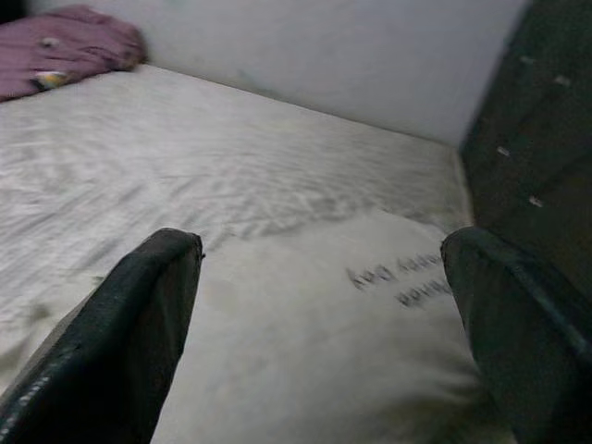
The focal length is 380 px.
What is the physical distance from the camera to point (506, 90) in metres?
0.94

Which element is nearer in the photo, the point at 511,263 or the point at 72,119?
the point at 511,263

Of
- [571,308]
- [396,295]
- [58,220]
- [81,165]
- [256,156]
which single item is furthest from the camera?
[256,156]

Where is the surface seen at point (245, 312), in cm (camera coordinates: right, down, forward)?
(-4.7, 8.8, 35.4)

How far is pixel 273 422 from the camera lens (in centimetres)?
29.1

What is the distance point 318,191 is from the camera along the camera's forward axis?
2.875ft

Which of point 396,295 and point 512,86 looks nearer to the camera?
point 396,295

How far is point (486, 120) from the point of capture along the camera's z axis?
40.23 inches

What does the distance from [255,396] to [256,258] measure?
0.545ft

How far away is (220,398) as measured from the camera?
293mm

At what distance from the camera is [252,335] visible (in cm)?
33.6

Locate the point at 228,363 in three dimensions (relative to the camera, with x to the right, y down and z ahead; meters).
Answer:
(-0.057, 0.120, 0.314)

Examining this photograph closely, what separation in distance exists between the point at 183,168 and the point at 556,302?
2.825 feet

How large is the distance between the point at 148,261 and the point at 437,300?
1.335 ft

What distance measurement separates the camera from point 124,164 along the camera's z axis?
83.4 cm

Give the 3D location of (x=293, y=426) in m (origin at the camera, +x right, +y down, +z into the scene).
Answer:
(-0.002, 0.163, 0.294)

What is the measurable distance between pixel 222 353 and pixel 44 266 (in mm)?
399

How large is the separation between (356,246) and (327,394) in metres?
0.20

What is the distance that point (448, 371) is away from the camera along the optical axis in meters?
0.39

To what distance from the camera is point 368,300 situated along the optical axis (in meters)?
0.40

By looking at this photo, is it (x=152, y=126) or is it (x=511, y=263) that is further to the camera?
(x=152, y=126)

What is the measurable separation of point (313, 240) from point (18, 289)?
414 mm

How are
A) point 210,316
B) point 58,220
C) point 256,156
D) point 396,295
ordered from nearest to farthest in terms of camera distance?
point 210,316 → point 396,295 → point 58,220 → point 256,156
